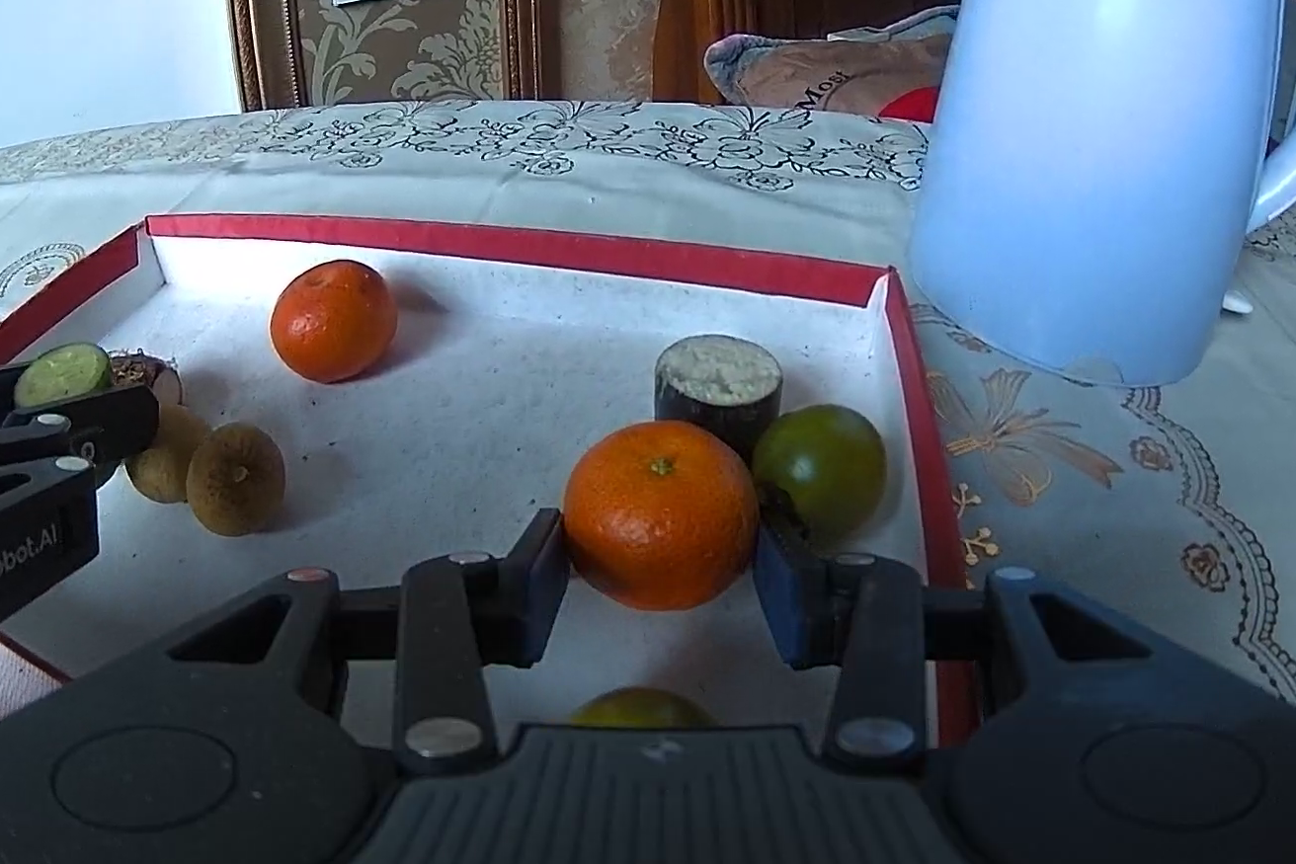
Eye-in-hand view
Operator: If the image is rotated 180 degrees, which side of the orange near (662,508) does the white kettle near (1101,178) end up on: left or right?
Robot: left
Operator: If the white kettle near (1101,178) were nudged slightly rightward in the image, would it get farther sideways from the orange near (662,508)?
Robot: yes
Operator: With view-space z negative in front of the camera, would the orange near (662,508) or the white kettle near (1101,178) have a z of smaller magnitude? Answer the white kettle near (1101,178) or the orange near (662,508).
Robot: the orange
